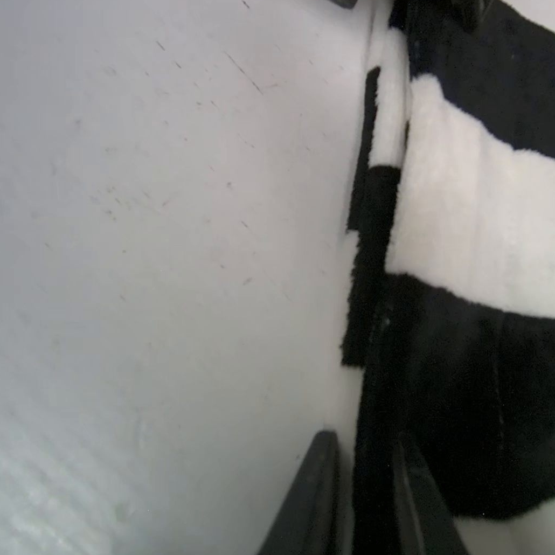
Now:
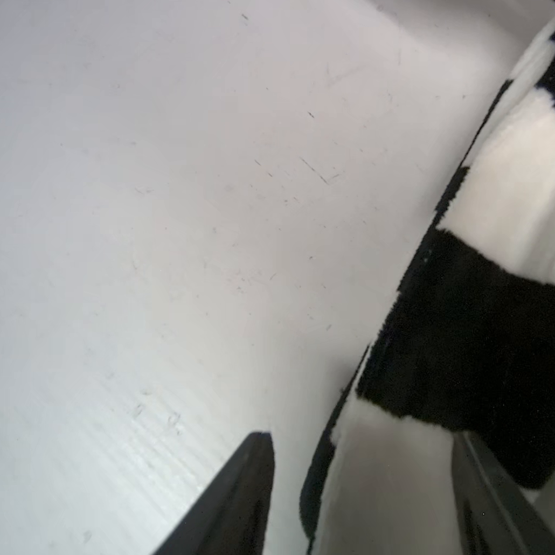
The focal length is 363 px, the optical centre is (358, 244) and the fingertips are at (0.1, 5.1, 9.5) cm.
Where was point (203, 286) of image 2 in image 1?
[47, 202]
